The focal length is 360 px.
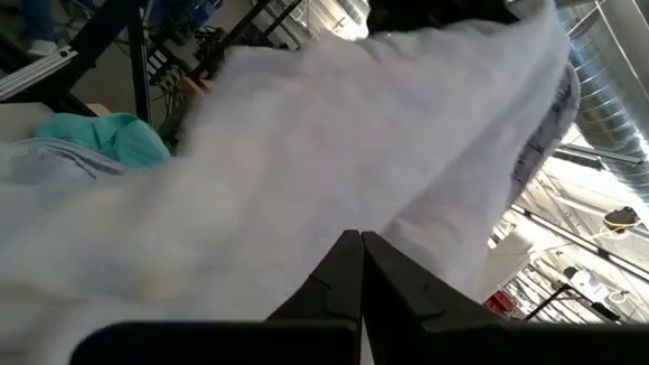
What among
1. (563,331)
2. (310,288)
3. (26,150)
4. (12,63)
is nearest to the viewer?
(563,331)

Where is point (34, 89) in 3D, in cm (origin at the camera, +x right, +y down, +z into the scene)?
(-53.8, -17.3, 65.4)

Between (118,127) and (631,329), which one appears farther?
(118,127)

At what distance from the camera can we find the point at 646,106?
2.787 meters

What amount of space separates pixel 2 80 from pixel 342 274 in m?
0.781

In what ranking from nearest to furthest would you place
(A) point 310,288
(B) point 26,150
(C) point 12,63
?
(A) point 310,288 < (B) point 26,150 < (C) point 12,63

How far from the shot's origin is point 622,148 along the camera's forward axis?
2.976 meters

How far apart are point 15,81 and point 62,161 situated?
0.913 ft

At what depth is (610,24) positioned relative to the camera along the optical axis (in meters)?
2.566

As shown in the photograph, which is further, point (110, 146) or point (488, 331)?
point (110, 146)

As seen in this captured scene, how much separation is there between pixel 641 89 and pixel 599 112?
31.2 cm

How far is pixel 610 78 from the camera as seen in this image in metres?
2.680

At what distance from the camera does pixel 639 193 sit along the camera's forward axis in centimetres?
321.5

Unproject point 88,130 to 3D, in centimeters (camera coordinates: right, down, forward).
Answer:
(-38.9, -8.6, 58.5)

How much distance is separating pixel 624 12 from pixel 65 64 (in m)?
3.188

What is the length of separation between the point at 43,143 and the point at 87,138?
0.098 metres

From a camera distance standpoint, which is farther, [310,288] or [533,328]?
[310,288]

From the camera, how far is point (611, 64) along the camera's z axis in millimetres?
2657

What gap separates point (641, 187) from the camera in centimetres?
317.1

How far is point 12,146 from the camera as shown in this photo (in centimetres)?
45.5

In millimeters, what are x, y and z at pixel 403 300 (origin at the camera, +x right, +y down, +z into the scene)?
(14, 21, 63)

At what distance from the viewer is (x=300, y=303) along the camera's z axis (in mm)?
62

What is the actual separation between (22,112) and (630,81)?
140.85 inches
